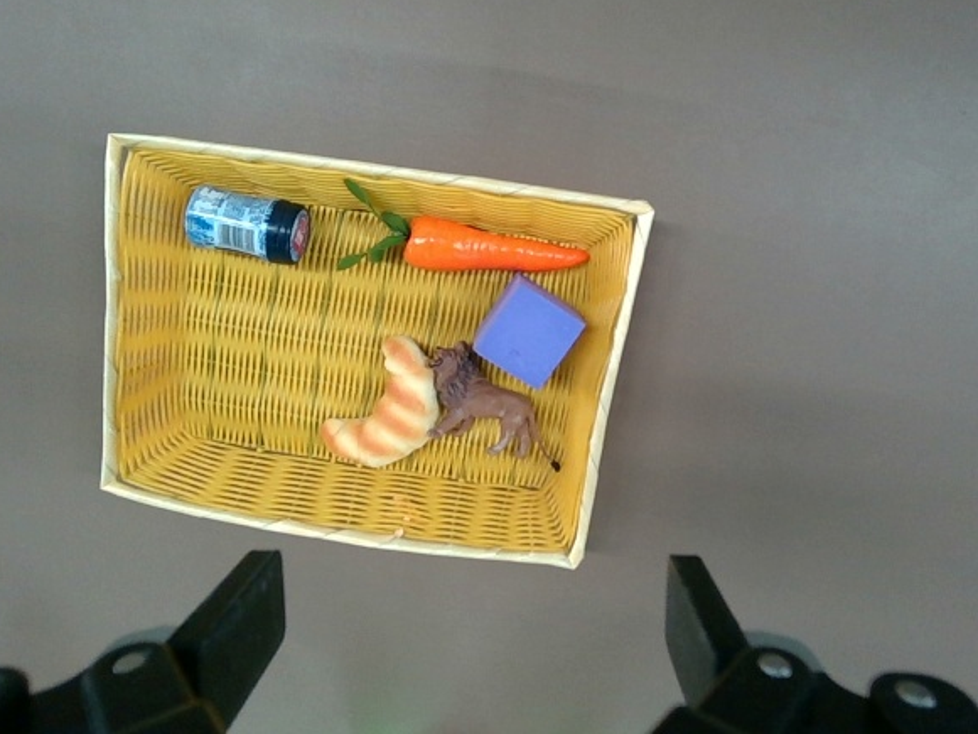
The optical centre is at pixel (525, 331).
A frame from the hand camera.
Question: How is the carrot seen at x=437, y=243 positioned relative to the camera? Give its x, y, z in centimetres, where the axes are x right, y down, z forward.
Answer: [-6.7, -6.7, 50.1]

